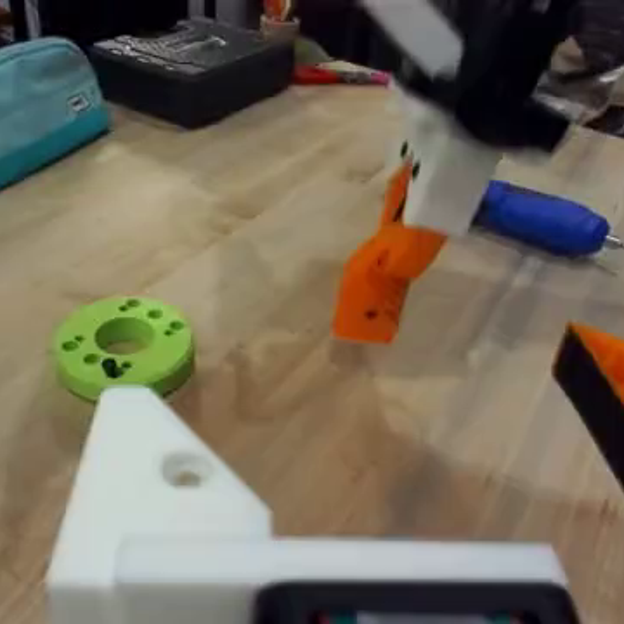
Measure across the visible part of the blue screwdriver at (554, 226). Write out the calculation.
Actual span ≈ 4.5 cm
Opposite edges: (547, 250), (564, 200)
Span in the image = √((564 - 547)² + (250 - 200)²) = 53 px
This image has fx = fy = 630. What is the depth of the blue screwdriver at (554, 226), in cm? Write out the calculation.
Distance from the camera = focal length × actual span / span in the image = 630 × 4.5 / 53 = 53.5 cm
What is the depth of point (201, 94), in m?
0.713
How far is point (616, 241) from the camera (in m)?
0.593
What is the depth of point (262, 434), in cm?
37.9
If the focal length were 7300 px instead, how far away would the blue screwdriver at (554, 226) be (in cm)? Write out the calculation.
Distance from the camera = focal length × actual span / span in the image = 7300 × 4.5 / 53 = 619.8 cm
